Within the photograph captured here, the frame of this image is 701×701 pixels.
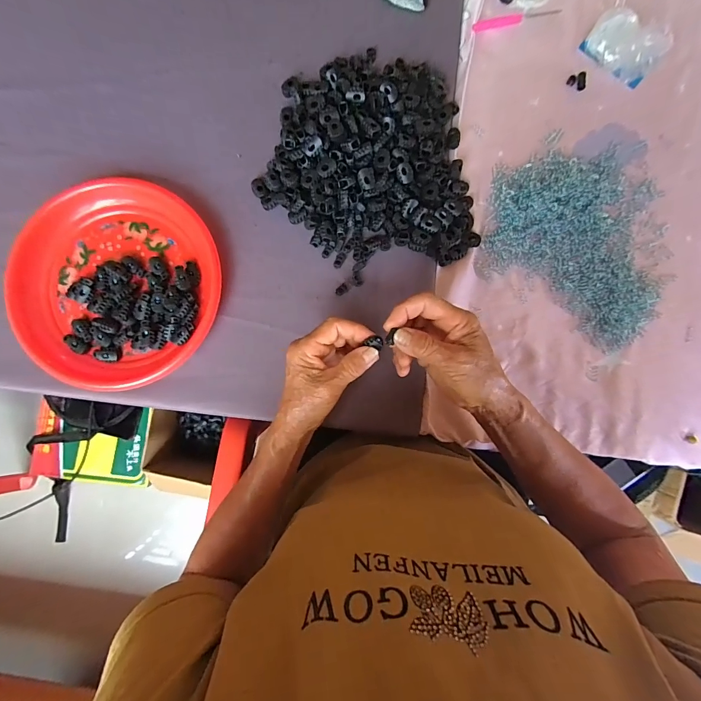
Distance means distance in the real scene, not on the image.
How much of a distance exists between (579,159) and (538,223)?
0.314ft

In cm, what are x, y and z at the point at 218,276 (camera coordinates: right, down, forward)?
(-14.4, -8.1, 37.8)

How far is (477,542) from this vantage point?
0.25 meters

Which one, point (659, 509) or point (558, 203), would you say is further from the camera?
point (659, 509)

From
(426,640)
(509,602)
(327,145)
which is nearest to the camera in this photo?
(426,640)

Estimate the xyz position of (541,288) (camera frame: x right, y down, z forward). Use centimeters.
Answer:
(22.2, -7.3, 41.3)

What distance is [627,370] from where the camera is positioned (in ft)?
1.35

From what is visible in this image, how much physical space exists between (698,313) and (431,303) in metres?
0.36

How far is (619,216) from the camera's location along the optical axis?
16.50 inches

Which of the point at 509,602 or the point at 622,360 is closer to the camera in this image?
the point at 509,602

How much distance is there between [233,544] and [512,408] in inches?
10.77

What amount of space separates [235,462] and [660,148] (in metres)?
0.63

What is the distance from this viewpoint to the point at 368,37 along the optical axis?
41.4cm

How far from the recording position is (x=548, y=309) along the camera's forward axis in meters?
0.41

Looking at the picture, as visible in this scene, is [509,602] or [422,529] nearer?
[509,602]

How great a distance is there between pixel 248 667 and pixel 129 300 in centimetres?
34.9

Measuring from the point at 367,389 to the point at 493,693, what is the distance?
0.875ft

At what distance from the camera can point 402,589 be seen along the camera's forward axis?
205 millimetres

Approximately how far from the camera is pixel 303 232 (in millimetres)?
401

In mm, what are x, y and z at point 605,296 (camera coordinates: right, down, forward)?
(289, -62, 403)

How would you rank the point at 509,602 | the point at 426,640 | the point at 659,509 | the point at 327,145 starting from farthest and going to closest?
the point at 659,509 → the point at 327,145 → the point at 509,602 → the point at 426,640

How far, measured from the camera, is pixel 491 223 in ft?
1.34

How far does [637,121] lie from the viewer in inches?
16.95
